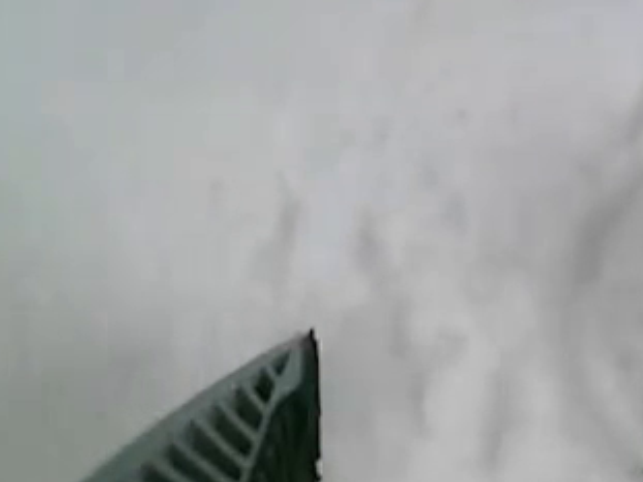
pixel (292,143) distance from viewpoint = 24.7cm
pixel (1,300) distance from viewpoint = 23.8cm
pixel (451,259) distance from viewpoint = 22.4cm
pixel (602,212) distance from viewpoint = 22.3cm
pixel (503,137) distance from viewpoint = 23.8cm
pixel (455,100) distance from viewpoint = 24.6cm
